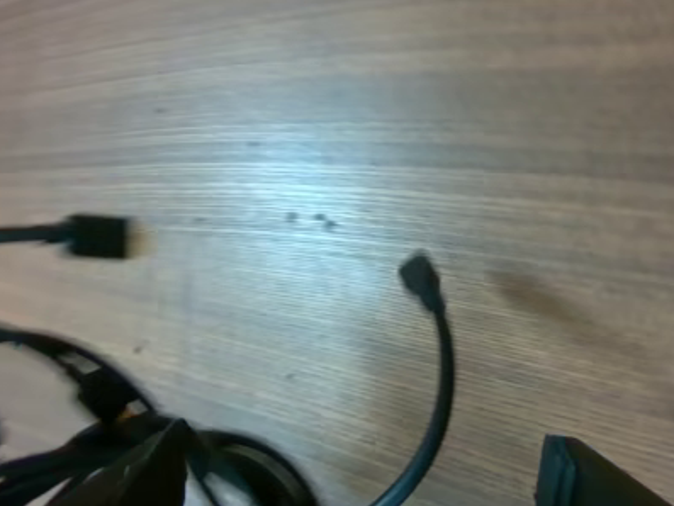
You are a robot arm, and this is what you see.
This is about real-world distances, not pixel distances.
how far apart the spot at column 231, row 418 and the spot at column 73, row 128
Answer in a sentence.
The vector from the spot at column 231, row 418 to the spot at column 73, row 128 has a length of 270mm.
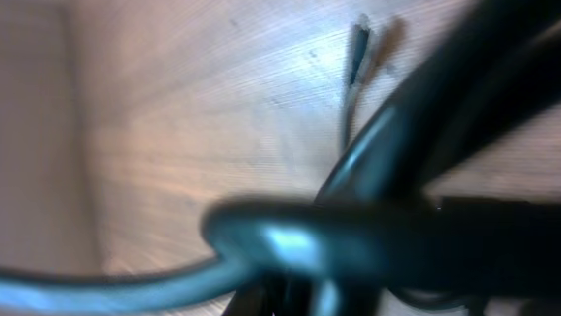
how far apart the spot at column 159, row 128 and the spot at column 332, row 49
Answer in a sentence.
The vector from the spot at column 159, row 128 to the spot at column 332, row 49 has a length of 302mm.
